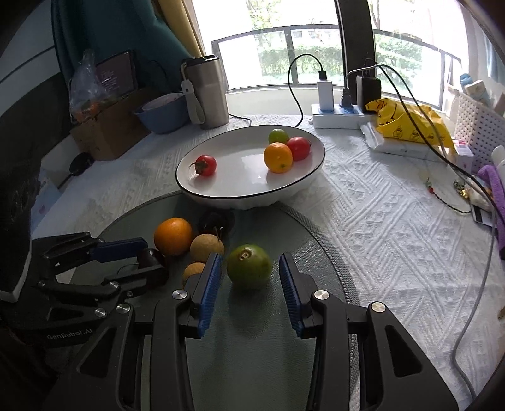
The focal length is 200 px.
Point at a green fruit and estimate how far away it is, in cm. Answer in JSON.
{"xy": [248, 264], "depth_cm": 12.2}
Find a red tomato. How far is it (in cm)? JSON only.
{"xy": [299, 146], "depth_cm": 21.8}
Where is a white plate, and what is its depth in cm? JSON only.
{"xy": [242, 183], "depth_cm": 22.2}
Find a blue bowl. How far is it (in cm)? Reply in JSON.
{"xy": [165, 117], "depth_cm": 40.0}
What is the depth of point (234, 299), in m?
0.13
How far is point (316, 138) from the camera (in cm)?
22.2
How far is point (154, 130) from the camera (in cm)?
42.6
